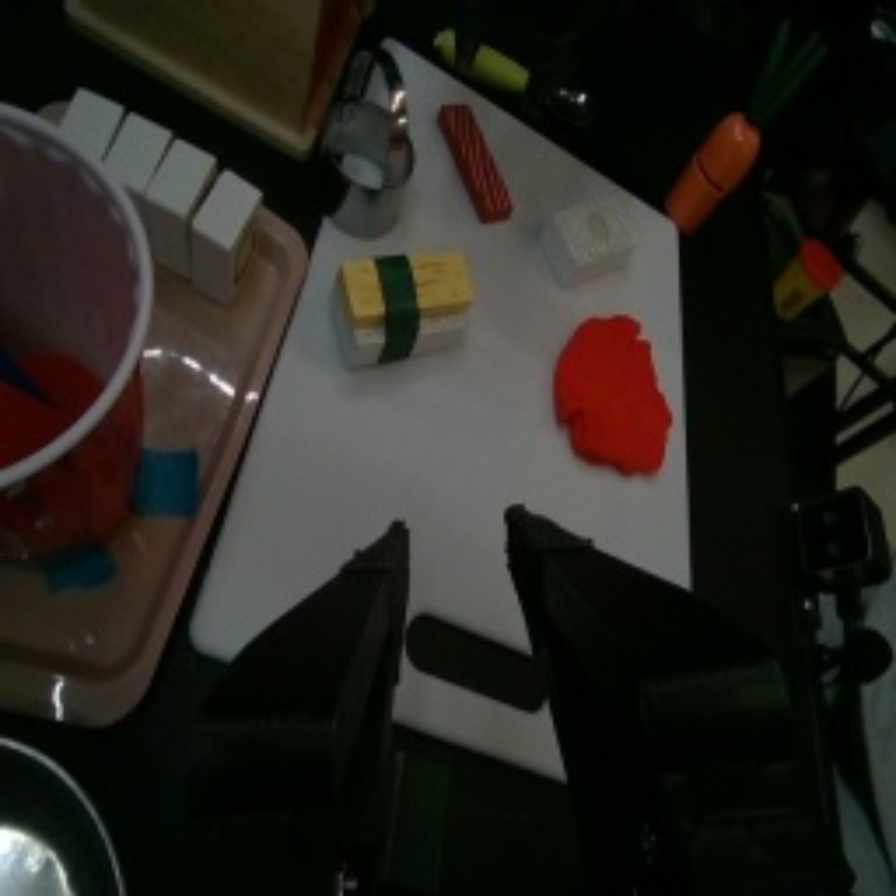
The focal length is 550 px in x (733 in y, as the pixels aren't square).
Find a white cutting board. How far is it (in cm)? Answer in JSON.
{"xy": [446, 442], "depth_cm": 30.5}
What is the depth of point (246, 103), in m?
0.32
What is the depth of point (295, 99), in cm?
31.8
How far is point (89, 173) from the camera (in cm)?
16.2
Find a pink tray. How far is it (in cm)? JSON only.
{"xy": [85, 656], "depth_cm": 21.2}
